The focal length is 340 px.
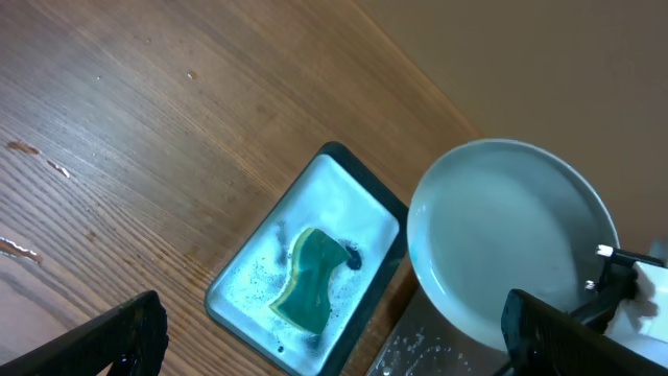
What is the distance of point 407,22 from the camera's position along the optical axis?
584mm

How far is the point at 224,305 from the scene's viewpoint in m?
0.387

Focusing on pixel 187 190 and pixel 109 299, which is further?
pixel 187 190

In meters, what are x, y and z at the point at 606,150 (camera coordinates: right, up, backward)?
(0.465, 0.065, -0.572)

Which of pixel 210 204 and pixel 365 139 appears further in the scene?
pixel 365 139

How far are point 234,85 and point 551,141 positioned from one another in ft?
1.831

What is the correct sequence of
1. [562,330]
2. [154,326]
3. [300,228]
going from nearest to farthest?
[562,330] → [154,326] → [300,228]

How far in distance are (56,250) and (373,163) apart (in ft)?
1.332

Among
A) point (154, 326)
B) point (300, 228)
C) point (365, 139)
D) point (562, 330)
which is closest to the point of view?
point (562, 330)

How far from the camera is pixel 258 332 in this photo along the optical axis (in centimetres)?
39.7

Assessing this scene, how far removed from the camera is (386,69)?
597 mm

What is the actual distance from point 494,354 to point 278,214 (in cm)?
43.4

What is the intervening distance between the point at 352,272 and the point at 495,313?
19.7 cm

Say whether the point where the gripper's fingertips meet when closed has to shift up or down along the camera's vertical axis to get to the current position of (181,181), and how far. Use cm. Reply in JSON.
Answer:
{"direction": "up", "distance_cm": 4.3}

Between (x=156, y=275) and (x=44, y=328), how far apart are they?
0.332 feet

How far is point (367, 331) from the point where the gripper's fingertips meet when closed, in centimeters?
40.9

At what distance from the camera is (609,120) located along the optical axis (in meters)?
0.531

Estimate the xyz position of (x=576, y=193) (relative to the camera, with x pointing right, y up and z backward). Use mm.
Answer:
(198, -4, -276)

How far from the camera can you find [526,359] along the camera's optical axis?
8.3cm

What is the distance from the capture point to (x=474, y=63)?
57.8cm

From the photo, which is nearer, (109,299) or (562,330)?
(562,330)

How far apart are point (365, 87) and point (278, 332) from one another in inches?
15.61

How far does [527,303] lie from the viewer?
0.083 m

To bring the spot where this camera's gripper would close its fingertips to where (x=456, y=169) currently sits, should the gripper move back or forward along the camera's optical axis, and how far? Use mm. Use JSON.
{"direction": "forward", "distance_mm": 231}

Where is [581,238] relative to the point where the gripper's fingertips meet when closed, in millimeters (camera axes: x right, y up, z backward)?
(205, -7, -182)

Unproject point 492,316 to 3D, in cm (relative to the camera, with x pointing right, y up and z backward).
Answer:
(15.0, -12.3, -32.2)

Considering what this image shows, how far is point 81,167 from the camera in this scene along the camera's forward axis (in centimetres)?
35.7
